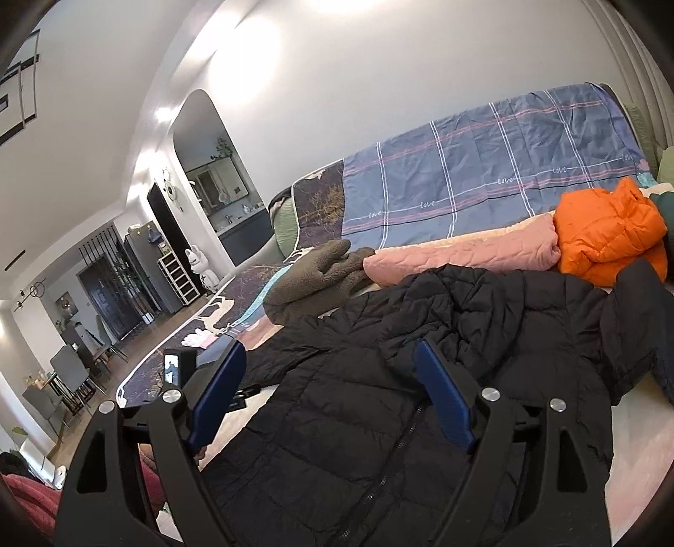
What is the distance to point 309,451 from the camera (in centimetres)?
26.1

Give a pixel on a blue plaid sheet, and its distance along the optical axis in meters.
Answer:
(485,184), 0.872 meters

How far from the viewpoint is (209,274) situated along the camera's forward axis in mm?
3284

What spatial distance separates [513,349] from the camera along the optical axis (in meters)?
0.26

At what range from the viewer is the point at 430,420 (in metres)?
0.24

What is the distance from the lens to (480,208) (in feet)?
2.84

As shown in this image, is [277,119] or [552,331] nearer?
[552,331]

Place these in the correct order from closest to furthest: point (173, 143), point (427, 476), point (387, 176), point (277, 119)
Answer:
point (427, 476) → point (387, 176) → point (277, 119) → point (173, 143)

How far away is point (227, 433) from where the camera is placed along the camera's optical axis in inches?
14.23

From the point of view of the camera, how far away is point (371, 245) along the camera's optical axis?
1.14 m

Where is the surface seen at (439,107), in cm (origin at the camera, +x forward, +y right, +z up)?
(101.7, 52.5, 82.5)

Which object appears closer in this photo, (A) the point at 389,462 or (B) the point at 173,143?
(A) the point at 389,462

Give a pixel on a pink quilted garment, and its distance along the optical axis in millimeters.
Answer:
(463,252), 469 millimeters

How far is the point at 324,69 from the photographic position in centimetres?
120.9

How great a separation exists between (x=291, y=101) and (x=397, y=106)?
0.75 metres

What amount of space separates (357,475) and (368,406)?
99 millimetres

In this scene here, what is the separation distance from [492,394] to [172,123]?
344.5cm

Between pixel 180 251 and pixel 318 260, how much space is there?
12.632 feet

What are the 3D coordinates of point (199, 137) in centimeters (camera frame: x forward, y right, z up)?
(281.6, -183.6, 184.7)

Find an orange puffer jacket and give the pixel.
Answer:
(606, 235)
